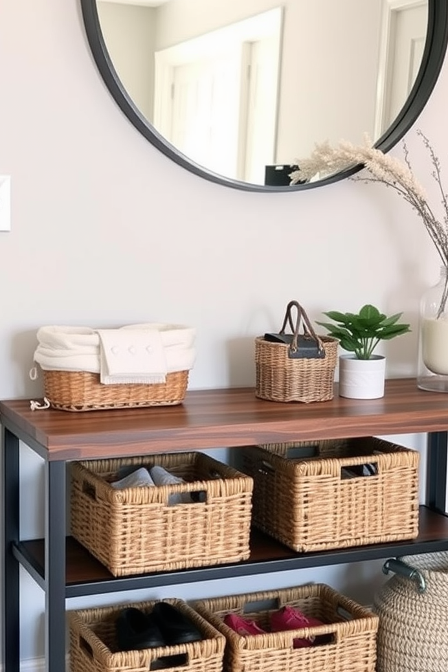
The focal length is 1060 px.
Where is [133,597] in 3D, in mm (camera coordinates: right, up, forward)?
(-210, -609, 2465)

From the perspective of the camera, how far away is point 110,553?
2.03 metres

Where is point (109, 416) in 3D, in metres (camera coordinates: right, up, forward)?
(-0.22, -0.16, 2.08)

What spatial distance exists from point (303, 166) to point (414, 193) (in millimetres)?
263

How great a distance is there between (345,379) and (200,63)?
2.55 feet

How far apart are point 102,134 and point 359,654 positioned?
1.25m

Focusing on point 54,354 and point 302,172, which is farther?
point 302,172

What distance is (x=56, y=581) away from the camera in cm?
193

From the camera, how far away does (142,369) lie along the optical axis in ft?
6.94

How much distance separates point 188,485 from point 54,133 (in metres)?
0.80

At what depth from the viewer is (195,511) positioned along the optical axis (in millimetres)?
2063

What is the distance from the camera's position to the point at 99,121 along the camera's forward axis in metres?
2.31

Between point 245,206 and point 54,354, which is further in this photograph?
point 245,206

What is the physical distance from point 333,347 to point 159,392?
1.35ft

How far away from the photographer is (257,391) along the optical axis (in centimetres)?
235

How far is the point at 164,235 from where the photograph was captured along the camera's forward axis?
7.87ft

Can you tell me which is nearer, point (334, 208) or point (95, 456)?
point (95, 456)

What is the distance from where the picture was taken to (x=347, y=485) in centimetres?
221

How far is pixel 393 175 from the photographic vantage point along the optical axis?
2412 millimetres

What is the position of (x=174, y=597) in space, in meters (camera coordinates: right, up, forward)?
(-0.12, -0.61, 2.48)

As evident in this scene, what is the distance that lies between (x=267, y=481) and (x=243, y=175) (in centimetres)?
70
